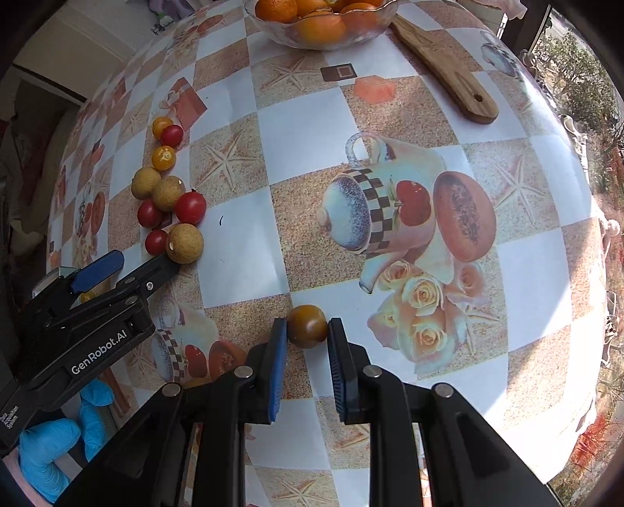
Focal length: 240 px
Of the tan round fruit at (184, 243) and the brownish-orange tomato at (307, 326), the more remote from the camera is the tan round fruit.
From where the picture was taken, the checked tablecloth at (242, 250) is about 0.14 m away.
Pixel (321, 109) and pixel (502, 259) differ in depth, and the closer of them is pixel (502, 259).
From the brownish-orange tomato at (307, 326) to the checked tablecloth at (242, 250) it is 0.06 m.
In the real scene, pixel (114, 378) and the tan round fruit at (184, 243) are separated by 0.20 m, point to point.
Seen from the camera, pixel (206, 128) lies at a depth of 0.16 m.
